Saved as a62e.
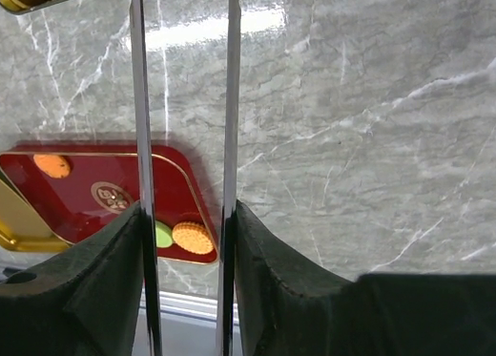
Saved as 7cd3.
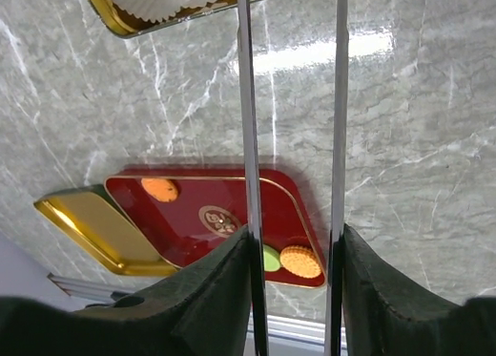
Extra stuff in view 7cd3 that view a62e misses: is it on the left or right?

left

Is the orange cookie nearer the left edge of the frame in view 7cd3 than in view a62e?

no

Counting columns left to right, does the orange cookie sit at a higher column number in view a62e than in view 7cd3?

no

